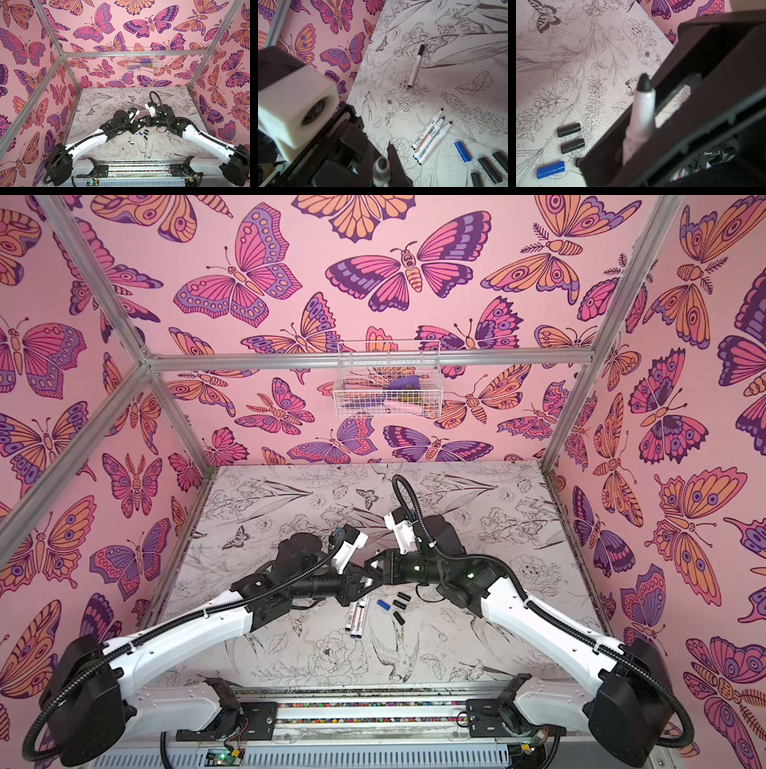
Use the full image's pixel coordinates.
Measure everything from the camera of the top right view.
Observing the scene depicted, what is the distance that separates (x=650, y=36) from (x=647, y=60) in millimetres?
113

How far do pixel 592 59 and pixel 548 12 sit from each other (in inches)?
5.14

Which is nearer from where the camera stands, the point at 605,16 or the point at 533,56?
the point at 533,56

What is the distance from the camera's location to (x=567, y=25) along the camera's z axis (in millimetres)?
345

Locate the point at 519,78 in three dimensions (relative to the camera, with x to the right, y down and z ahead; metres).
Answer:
(-0.197, -0.023, 0.250)

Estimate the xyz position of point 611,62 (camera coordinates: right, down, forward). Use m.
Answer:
(-0.074, -0.072, 0.380)

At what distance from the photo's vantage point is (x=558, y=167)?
0.23 m

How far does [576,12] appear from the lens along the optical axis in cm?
37.5

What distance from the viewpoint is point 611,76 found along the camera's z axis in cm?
36.5

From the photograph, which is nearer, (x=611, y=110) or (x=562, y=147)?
(x=562, y=147)

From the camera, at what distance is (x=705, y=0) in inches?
20.25

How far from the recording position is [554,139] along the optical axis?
0.25 meters

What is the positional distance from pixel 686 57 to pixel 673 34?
0.61 metres

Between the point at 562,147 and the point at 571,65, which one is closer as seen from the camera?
the point at 562,147

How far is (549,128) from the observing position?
0.823 feet

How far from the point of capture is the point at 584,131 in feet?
0.93

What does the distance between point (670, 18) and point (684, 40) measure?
58.4 cm
